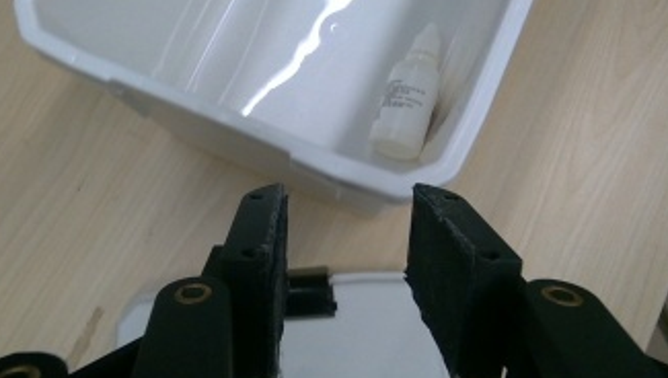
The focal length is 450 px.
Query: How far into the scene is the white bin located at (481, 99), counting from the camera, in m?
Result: 0.151 meters
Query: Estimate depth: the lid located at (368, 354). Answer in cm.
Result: 23.2 centimeters
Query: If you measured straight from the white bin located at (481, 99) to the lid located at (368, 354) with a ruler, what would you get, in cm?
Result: 14.4 centimeters
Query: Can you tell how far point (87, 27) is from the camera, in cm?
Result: 20.1 centimeters
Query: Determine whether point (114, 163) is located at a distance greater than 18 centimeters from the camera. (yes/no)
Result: Yes
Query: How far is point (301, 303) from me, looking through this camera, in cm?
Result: 23.5 centimeters
